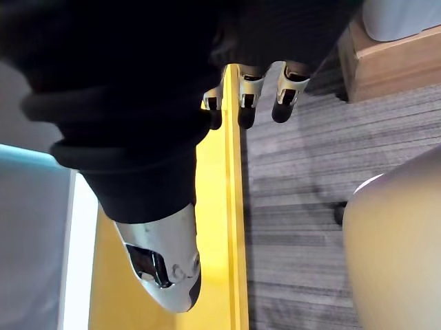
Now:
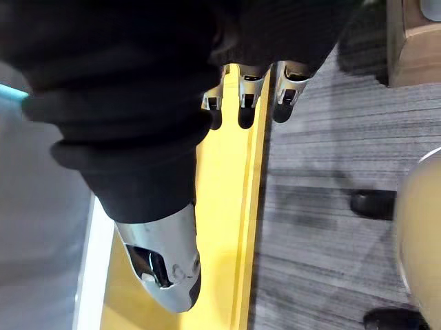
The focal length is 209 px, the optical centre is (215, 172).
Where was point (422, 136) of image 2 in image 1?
[388, 144]
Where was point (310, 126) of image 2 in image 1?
[284, 146]
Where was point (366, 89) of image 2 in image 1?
[329, 107]
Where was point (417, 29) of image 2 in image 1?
[366, 50]
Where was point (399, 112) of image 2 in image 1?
[362, 125]
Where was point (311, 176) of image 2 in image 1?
[292, 194]
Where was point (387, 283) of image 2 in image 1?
hidden
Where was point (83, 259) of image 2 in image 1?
[61, 314]
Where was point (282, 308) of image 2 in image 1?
out of view
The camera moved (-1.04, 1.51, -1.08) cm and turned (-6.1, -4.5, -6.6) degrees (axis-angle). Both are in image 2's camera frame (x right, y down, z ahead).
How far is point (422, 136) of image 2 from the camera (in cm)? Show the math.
Match in image 1: (388, 144)
Lens distortion: small
Corrected for the turn = (388, 144) rotated by (6.1, 4.5, 6.6) degrees = (424, 141)
Disparity in y = 141 - 136 = 5 px, too small to triangulate
Estimated depth: about 48.4 cm
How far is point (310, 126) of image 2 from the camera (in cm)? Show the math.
Match in image 1: (284, 146)
Lens distortion: small
Corrected for the turn = (284, 146) rotated by (6.1, 4.5, 6.6) degrees = (308, 131)
Disparity in y = 131 - 126 = 5 px, too small to triangulate
Estimated depth: about 61.8 cm
